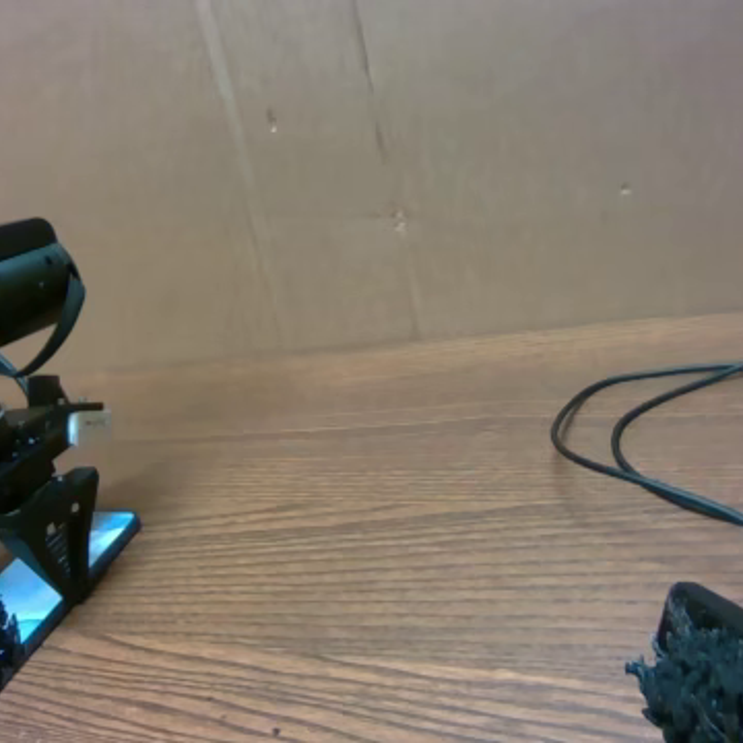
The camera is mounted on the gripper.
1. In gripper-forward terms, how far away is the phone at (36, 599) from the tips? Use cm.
23.9cm
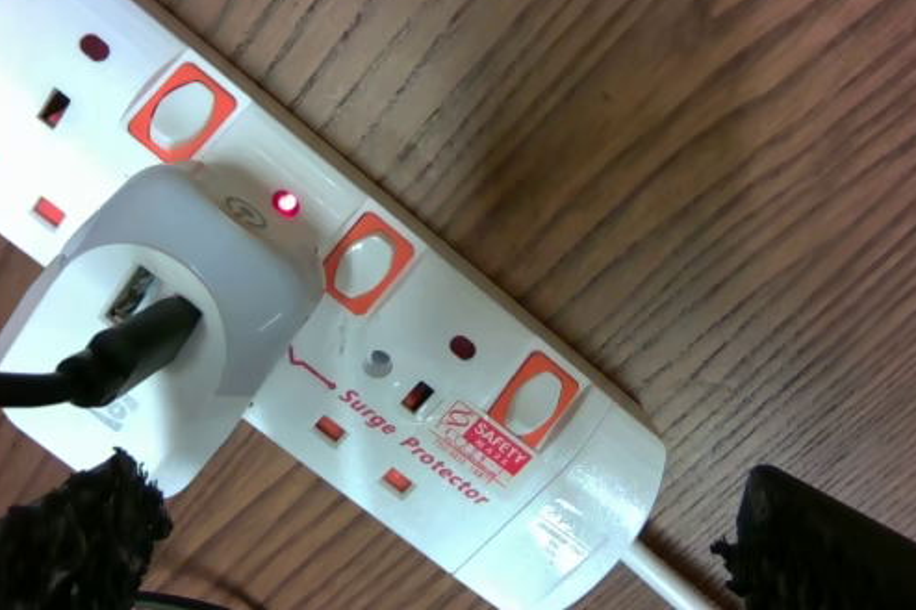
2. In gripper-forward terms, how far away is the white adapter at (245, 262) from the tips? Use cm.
3.0cm
